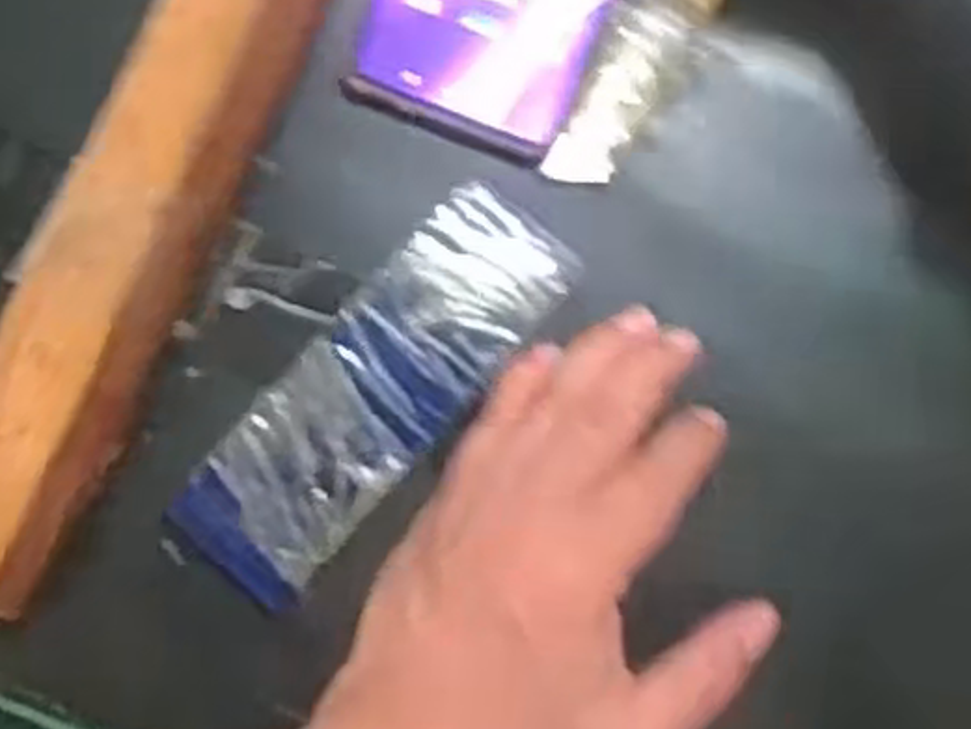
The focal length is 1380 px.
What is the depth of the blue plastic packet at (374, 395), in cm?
44.1
